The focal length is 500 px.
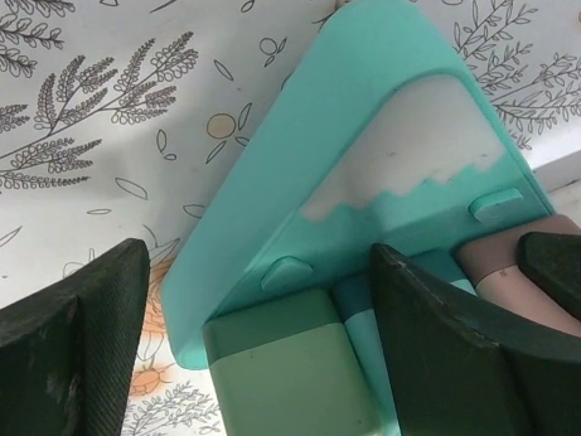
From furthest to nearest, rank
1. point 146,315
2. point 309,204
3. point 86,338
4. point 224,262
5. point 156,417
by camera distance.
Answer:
1. point 156,417
2. point 146,315
3. point 224,262
4. point 309,204
5. point 86,338

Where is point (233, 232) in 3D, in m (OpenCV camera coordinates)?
(-0.017, 0.004, 0.143)

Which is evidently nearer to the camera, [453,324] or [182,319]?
[453,324]

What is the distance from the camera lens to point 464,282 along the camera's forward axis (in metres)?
0.153

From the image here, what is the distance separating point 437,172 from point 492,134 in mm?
16

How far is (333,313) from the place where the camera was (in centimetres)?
14.7

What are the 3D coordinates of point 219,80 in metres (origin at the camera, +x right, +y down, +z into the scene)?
(-0.021, -0.040, 0.142)

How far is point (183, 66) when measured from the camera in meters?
0.135

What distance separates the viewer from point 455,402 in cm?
8.5

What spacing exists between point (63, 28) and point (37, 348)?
83 millimetres

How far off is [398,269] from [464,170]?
34 mm

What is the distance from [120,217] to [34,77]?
0.054 meters

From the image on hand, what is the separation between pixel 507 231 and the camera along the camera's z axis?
16.0cm

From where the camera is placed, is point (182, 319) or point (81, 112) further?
point (182, 319)

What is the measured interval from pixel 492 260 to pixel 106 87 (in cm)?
12.4

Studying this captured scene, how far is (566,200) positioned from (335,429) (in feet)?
0.510

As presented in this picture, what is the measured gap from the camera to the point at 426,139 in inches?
4.66

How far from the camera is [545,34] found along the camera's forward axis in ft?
0.564

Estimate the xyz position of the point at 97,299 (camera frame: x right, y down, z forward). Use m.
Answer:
(-0.040, 0.017, 0.101)

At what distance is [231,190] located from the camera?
14.8 cm

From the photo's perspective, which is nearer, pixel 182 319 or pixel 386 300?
pixel 386 300

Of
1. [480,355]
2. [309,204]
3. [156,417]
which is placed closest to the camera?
[480,355]

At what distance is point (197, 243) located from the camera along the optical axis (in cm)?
16.0
